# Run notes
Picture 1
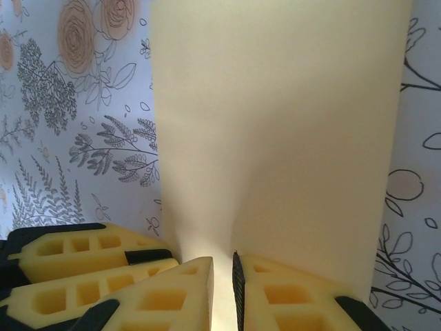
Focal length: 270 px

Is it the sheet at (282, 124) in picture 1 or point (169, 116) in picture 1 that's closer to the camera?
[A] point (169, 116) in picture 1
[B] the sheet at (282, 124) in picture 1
B

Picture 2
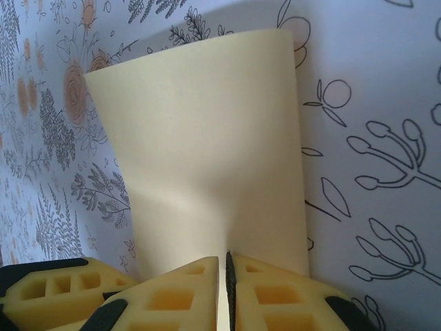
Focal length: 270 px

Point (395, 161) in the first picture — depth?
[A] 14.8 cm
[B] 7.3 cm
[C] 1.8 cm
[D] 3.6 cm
B

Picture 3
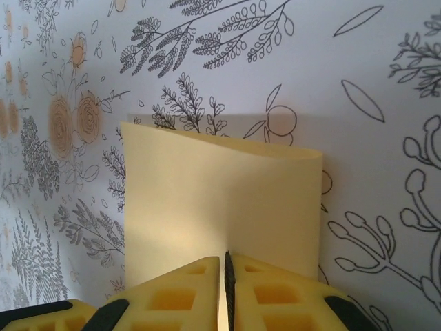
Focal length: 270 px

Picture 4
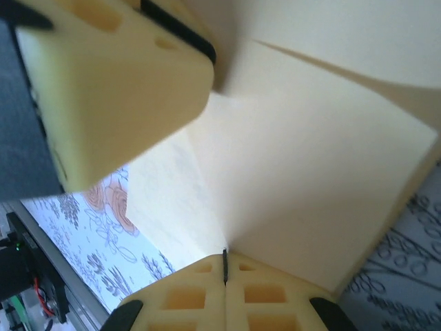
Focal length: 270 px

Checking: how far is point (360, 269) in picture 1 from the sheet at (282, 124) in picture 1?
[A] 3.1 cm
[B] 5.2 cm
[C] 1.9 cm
B

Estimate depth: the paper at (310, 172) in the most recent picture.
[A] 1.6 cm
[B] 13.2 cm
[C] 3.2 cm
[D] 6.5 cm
D

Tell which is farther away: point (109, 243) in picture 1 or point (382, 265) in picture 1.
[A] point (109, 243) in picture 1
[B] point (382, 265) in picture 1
A

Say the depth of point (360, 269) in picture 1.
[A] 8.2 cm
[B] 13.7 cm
A

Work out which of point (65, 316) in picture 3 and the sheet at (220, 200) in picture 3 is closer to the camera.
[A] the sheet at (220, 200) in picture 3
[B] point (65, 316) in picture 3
A

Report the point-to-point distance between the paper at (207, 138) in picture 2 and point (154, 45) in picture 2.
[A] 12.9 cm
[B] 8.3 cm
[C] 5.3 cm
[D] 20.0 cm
C

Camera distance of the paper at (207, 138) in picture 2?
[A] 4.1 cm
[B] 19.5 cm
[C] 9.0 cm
C

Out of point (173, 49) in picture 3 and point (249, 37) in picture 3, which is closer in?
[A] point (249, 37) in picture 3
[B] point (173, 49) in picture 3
A

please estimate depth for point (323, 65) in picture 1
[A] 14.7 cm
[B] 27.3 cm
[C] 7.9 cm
C

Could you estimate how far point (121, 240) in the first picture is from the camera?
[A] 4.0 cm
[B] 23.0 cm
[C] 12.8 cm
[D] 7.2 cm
C

